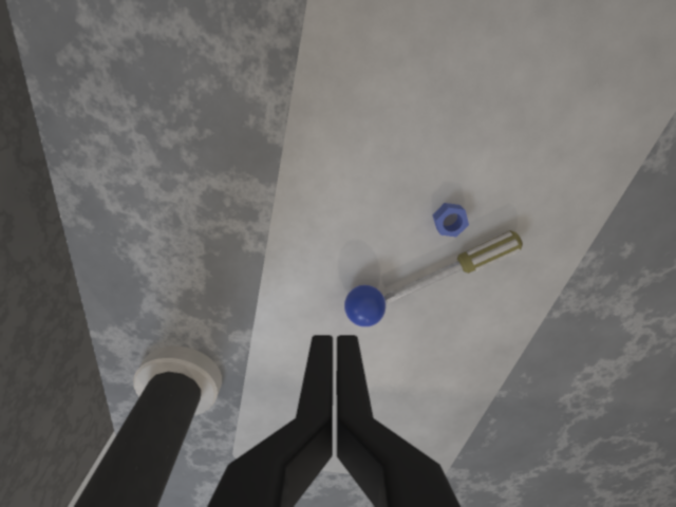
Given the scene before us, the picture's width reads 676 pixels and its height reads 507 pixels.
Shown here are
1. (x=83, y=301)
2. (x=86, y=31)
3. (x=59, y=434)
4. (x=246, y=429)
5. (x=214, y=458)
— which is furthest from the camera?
(x=59, y=434)

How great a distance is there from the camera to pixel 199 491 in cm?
50.1

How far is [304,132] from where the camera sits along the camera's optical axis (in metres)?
0.277

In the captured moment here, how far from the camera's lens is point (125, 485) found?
10.34 inches

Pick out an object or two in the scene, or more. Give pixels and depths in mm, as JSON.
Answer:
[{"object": "ball", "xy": [364, 305], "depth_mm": 311}, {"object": "nut", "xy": [455, 225], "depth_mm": 309}]

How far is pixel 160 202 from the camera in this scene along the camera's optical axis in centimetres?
30.3

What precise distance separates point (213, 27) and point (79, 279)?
263 mm

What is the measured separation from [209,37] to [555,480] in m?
0.679

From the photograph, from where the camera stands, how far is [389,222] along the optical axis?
31.3 centimetres

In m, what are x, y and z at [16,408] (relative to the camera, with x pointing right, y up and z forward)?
(-0.441, -0.212, 0.475)

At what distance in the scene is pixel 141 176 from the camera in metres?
0.292

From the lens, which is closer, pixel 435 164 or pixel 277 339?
pixel 435 164

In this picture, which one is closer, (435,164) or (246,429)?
(435,164)

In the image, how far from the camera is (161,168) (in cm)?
28.9

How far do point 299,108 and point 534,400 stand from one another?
0.429m

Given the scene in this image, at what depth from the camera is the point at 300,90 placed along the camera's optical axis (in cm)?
26.3

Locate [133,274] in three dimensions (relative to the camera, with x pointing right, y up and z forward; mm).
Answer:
(-198, -20, 335)

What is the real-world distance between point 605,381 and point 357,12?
47.4cm
